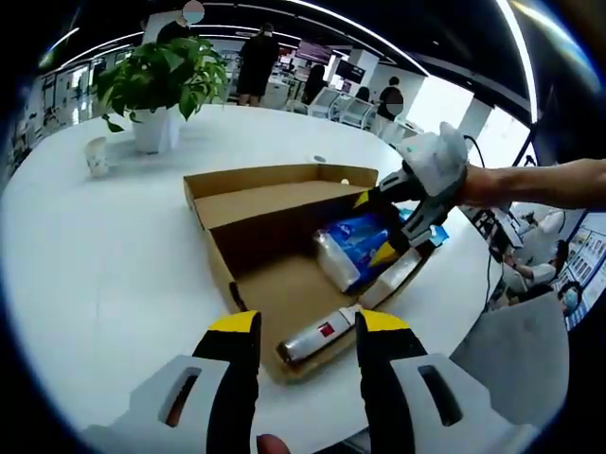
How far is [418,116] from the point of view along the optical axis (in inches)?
174.71

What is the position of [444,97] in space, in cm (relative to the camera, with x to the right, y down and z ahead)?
(363.9, -346.4, 365.9)

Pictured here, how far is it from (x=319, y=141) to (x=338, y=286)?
60.6 cm

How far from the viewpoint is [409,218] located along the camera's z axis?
0.779 ft

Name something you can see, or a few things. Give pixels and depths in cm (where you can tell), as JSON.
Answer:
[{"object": "white worktop", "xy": [95, 245]}, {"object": "box", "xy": [284, 222], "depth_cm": 25.0}, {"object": "bottle", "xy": [311, 339], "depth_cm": 18.8}]

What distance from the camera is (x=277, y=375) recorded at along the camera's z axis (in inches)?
6.75

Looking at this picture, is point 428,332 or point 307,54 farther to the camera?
point 307,54

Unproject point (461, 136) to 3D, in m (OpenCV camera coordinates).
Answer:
(0.156, -0.092, 0.147)

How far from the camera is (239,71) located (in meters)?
2.008

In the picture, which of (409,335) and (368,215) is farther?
(368,215)

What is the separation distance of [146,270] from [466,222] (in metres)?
1.035

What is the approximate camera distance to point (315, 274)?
284 mm

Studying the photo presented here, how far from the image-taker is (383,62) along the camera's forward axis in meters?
4.752

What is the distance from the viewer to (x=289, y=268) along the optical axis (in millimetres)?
279

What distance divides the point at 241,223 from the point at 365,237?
17.3cm

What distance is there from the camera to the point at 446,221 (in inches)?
23.48

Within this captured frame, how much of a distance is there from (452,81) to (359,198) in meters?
6.143

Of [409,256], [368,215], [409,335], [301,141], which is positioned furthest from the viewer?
[301,141]
